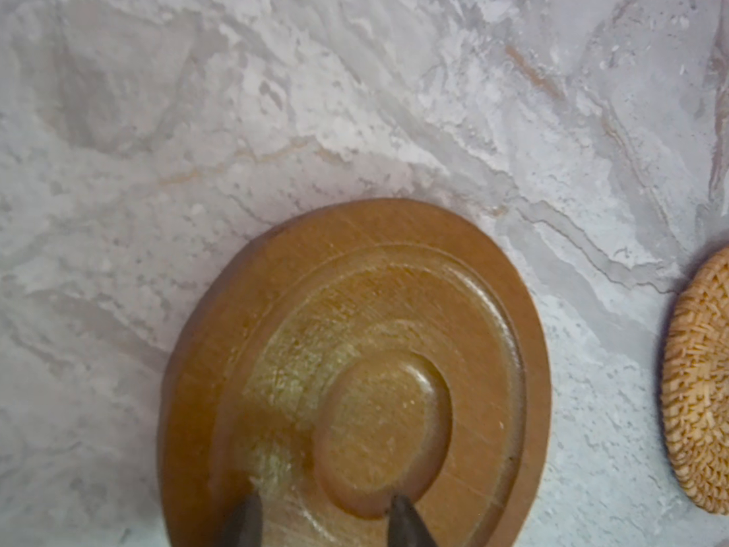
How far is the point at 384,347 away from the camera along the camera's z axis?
0.361ft

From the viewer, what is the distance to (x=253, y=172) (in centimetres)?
10.2

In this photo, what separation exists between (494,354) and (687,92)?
0.139 meters

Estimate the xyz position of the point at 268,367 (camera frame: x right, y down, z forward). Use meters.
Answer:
(-0.022, 0.019, 0.097)

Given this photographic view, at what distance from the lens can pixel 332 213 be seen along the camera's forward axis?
0.101 m

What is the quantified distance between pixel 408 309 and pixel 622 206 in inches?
4.12

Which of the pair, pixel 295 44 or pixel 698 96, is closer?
pixel 295 44

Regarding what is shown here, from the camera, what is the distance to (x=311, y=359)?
0.102 m

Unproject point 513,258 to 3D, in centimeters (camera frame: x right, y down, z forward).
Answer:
(4.5, -0.5, 14.4)

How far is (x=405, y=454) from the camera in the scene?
0.385 feet

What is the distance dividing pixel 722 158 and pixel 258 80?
0.198m

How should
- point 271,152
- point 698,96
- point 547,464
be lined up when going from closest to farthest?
point 271,152 < point 547,464 < point 698,96

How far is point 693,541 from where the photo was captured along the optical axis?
20.4 cm

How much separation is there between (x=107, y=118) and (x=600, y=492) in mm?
192

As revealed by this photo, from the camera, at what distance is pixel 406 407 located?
116 millimetres

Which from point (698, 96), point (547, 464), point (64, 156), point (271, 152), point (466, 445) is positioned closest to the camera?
point (64, 156)

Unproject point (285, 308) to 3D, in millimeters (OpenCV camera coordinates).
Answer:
(-18, 7, 97)

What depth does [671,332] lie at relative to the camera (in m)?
0.181

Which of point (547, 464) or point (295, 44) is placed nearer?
point (295, 44)

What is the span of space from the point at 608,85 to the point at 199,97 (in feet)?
0.460

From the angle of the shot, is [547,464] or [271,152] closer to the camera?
[271,152]

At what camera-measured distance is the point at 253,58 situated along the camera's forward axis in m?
0.101
